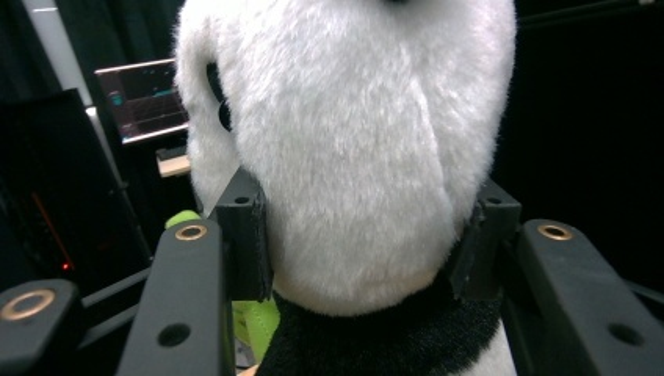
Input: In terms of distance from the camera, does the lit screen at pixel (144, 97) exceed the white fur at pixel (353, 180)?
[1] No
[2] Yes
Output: [2] Yes
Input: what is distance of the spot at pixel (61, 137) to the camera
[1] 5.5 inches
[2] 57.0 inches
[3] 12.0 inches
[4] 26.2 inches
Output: [2] 57.0 inches
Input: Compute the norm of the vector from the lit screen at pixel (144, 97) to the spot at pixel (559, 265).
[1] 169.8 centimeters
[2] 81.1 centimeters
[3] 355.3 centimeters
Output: [1] 169.8 centimeters
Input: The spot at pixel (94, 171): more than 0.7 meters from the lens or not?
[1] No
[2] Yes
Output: [2] Yes
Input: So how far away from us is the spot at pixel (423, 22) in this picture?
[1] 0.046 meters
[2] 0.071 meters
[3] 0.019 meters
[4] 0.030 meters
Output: [2] 0.071 meters
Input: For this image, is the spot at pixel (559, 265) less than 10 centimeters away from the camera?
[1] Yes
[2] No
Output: [1] Yes
